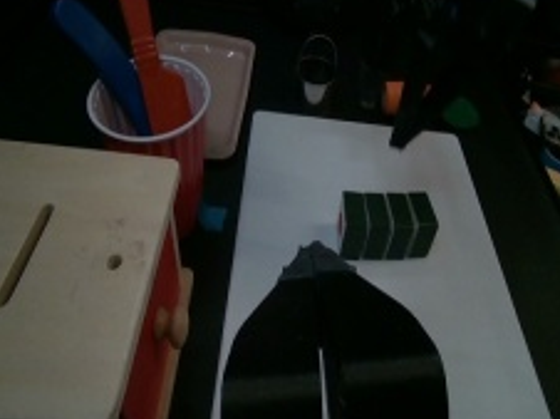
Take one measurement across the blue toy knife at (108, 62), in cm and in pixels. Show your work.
True size ≈ 2.5 cm
Endpoints: (97, 71), (123, 52)
Apparent size = √((123 - 97)² + (71 - 52)²) = 32 px
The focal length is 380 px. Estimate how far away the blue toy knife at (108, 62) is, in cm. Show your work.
Depth = focal length · true size / apparent size = 380 · 2.5 / 32 = 29.7 cm
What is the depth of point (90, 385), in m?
0.17
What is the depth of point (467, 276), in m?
0.37
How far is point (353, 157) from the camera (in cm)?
46.1
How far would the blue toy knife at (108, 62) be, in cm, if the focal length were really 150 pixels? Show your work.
Depth = focal length · true size / apparent size = 150 · 2.5 / 32 = 11.7 cm
